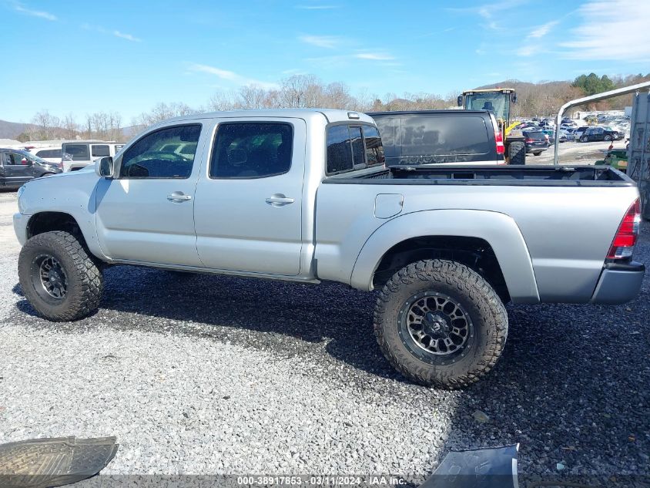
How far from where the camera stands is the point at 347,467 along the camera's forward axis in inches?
115

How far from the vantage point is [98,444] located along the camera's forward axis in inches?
125

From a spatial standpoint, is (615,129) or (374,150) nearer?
(374,150)

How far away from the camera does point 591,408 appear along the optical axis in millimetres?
3395

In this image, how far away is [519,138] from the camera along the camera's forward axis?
14652 millimetres

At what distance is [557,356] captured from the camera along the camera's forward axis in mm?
4182

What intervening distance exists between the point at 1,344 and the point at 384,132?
6887mm

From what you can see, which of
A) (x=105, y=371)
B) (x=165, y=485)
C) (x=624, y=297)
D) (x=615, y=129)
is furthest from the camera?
(x=615, y=129)

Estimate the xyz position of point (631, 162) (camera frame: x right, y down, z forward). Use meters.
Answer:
(5.95, -1.59, 10.32)

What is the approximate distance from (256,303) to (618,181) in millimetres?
3585

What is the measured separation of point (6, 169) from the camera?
19430 millimetres

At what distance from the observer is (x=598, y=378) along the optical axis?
3.78 metres

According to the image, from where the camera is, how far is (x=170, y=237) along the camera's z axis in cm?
466

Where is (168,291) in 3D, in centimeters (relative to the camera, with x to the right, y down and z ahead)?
(-182, 55, 617)

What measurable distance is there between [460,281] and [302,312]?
6.97ft

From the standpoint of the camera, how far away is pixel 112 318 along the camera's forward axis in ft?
17.5

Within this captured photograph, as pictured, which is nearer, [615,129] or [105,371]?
[105,371]

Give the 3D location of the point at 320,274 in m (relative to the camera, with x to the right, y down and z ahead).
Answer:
(-0.03, 0.23, 4.09)

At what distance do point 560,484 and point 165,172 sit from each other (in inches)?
149

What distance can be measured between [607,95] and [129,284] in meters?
10.0

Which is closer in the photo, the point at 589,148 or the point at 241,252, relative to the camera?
the point at 241,252

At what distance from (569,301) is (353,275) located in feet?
4.85

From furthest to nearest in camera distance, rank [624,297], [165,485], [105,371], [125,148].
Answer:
1. [125,148]
2. [105,371]
3. [624,297]
4. [165,485]
